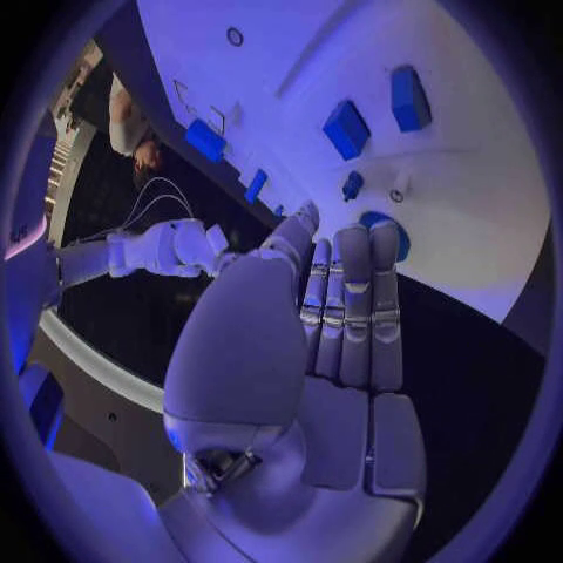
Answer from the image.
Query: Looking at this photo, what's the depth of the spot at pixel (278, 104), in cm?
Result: 9 cm
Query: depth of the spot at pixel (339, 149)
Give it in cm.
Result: 7 cm
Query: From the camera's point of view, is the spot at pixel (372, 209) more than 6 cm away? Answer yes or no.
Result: yes
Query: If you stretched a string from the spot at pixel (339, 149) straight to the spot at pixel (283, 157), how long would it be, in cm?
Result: 10 cm
